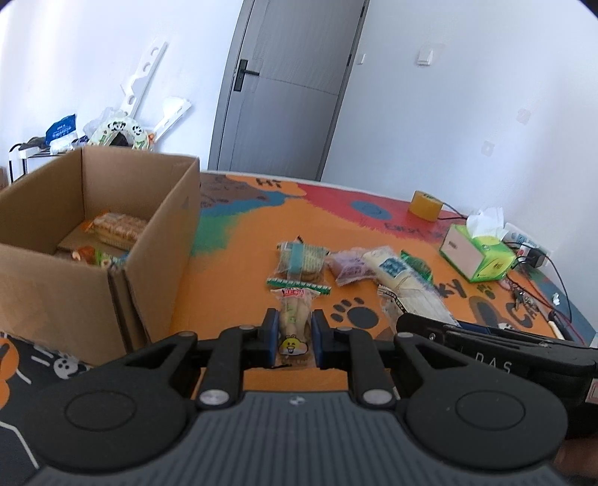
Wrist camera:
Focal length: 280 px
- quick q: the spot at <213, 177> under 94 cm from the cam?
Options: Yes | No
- Yes
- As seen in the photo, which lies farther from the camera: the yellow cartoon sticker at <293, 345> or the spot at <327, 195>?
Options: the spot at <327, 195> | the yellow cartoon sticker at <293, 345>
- the spot at <327, 195>
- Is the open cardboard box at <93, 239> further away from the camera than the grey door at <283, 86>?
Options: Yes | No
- No
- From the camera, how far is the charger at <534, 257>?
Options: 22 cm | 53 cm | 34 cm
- 53 cm
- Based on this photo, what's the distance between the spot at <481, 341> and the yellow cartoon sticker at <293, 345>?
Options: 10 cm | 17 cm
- 10 cm
